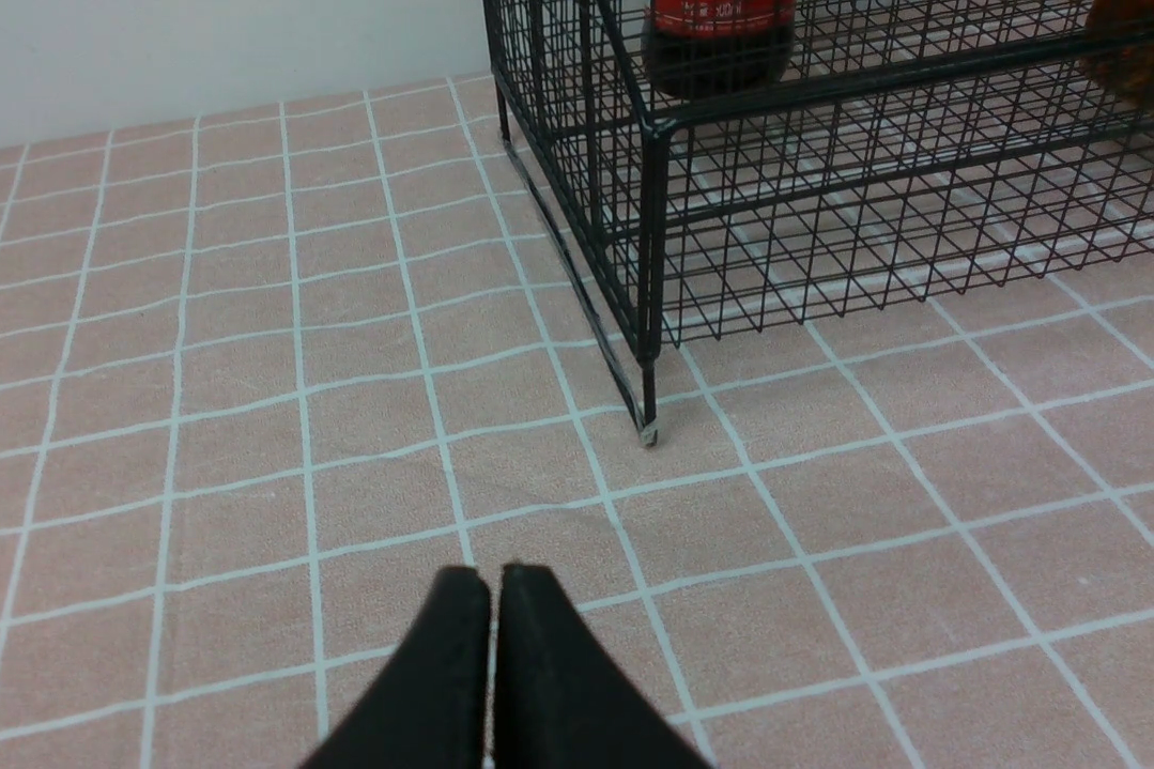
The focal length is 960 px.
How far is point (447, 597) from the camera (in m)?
0.104
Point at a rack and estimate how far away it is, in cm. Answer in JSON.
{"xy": [904, 136], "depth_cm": 45.2}
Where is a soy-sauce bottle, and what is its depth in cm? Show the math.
Location: (719, 40)
Endpoints: (643, 49), (791, 49)
Size in the image = 791 − 643 = 148 px
True size ≈ 6.5 cm
Distance = focal length × true size ÷ size in the image = 960 × 6.5 ÷ 148 = 42.2 cm
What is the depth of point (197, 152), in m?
0.540
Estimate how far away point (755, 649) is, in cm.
26.7
